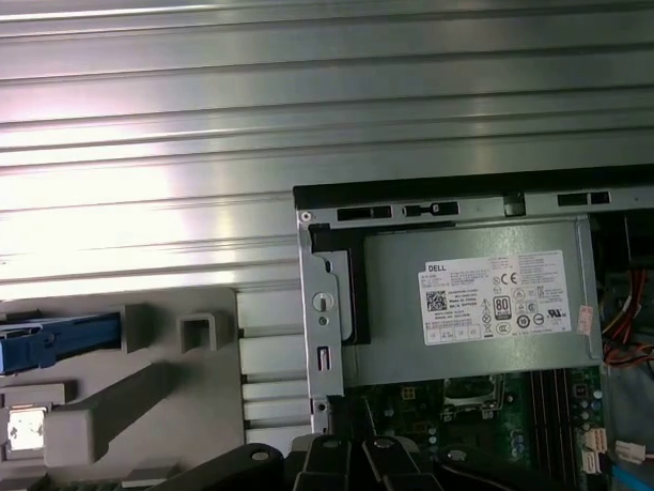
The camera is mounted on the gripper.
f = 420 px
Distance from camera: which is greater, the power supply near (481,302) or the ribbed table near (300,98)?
ribbed table
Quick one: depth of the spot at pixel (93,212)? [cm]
37.1
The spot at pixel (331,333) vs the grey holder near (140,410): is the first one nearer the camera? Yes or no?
yes
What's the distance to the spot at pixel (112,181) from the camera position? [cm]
37.4
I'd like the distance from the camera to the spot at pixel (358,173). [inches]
15.1
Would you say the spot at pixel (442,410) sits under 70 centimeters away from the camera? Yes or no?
yes
